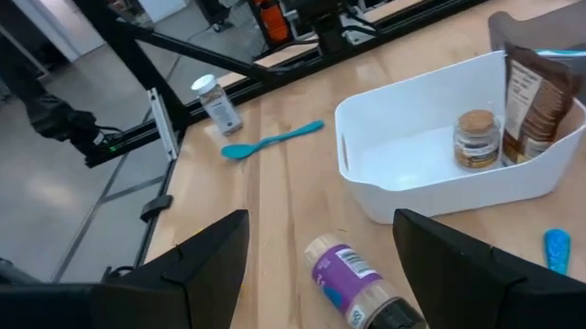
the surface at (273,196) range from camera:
17 in.
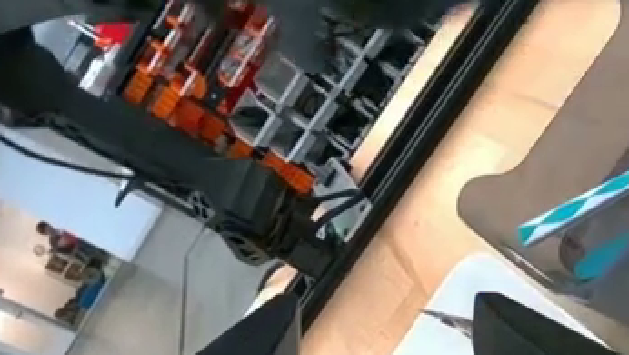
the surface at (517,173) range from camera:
15 in.
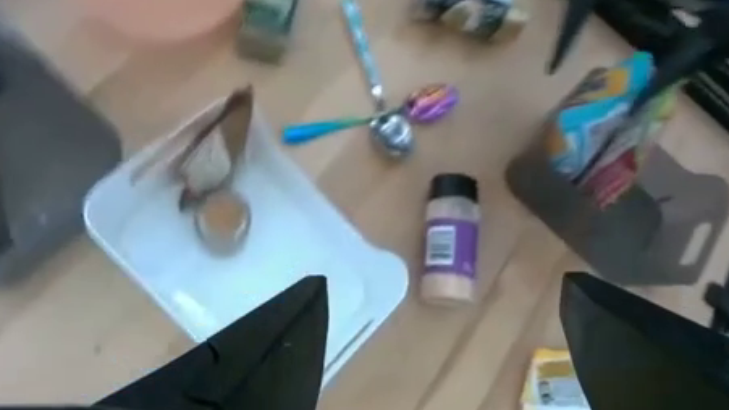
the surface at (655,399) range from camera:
3 in.
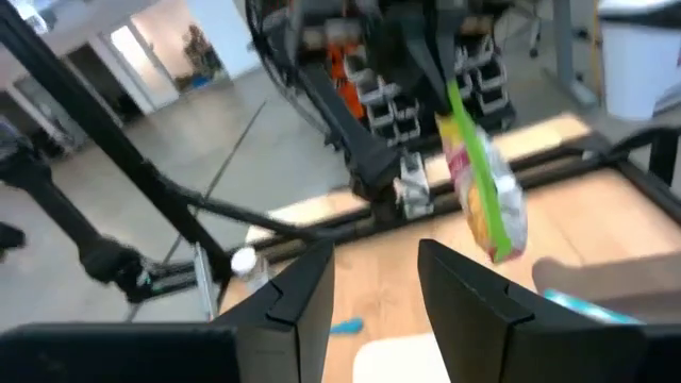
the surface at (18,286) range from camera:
134 in.
